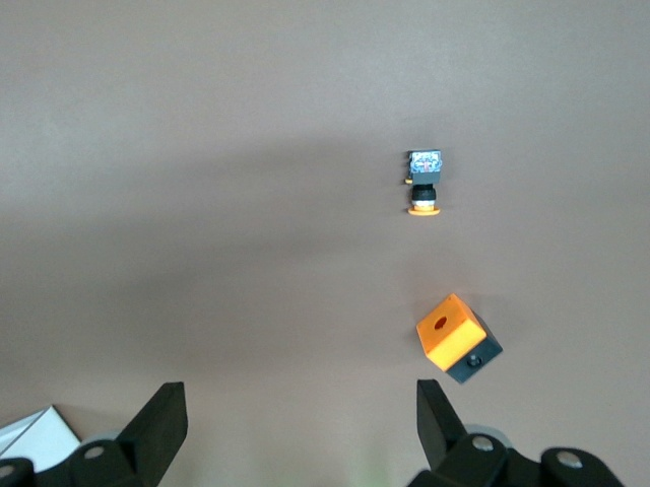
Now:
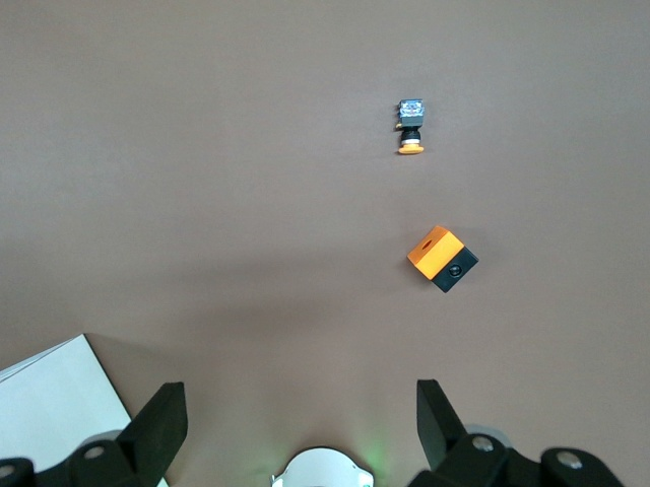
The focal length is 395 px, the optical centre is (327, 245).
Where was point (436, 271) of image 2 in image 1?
[451, 362]
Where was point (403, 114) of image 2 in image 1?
[415, 169]
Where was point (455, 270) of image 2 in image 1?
[474, 360]
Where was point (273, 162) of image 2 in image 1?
[254, 223]
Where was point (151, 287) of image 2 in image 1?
[123, 359]
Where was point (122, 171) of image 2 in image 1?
[73, 234]
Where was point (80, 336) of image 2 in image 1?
[49, 408]
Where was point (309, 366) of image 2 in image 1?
[305, 437]
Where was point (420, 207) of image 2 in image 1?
[433, 273]
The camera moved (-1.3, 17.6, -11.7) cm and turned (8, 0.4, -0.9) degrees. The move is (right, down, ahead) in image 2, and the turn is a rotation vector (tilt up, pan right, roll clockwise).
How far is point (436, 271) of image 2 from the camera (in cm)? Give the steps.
In image 1: (451, 362)
Lens distortion: small
Without the rotation = (451, 362) rotated by (-8, -0.4, 0.9) degrees = (452, 427)
Shift in y = 427 - 271 = 156 px
Pixels from centre = 427 - 245 = 182 px
Depth = (focal length * move down - pixels from centre * move ahead) / shift = (395 * 17.6 - 182 * (-11.7)) / 156 = (6952 - (-2129.4)) / 156 = 9081.4 / 156 = 58.2 cm
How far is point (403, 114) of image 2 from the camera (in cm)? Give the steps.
In image 1: (415, 169)
Lens distortion: small
Without the rotation = (415, 169) rotated by (-8, -0.4, 0.9) degrees = (411, 226)
Shift in y = 226 - 114 = 112 px
Pixels from centre = 226 - 245 = -19 px
Depth = (focal length * move down - pixels from centre * move ahead) / shift = (395 * 17.6 - (-19) * (-11.7)) / 112 = (6952 - 222.3) / 112 = 6729.7 / 112 = 60.1 cm
